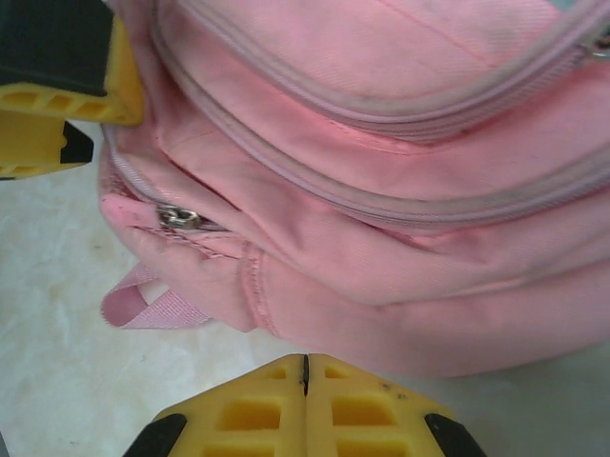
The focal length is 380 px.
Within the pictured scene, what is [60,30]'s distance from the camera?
0.119 meters

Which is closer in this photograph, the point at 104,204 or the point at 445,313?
the point at 445,313

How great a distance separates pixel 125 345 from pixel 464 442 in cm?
18.7

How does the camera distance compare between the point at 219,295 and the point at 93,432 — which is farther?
the point at 93,432

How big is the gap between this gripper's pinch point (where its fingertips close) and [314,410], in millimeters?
28

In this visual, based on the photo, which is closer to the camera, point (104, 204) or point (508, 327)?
point (508, 327)

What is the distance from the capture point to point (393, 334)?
132 mm

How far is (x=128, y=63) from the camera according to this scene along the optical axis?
141mm

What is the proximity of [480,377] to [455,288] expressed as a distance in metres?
0.059

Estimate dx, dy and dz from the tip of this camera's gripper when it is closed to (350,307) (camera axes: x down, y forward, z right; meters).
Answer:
(-0.009, 0.036, 0.015)

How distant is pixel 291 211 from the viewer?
127mm

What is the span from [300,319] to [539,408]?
0.095 meters

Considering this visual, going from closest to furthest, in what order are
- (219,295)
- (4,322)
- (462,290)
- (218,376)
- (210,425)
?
(210,425) < (462,290) < (219,295) < (218,376) < (4,322)

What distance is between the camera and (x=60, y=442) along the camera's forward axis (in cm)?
18.6

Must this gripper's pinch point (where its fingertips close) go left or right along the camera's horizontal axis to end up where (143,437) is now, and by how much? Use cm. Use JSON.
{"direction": "left", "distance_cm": 2.6}

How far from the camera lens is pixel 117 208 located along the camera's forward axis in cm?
14.6

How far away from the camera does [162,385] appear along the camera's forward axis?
0.599ft

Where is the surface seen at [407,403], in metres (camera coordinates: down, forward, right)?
(0.031, 0.067, 0.018)

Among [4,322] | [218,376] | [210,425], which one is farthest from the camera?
[4,322]

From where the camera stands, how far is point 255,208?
12.6cm

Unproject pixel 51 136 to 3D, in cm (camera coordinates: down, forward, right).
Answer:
(-4.6, 17.9, -12.2)

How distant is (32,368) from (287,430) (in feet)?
0.708

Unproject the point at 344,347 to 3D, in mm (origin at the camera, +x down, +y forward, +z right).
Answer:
(43, 141, 15)

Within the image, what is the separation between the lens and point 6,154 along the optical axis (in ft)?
0.527

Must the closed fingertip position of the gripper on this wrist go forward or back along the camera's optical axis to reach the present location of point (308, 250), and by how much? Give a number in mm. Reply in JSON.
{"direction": "forward", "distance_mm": 27}

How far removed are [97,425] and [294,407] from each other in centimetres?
16.8

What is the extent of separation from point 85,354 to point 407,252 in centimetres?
18.5
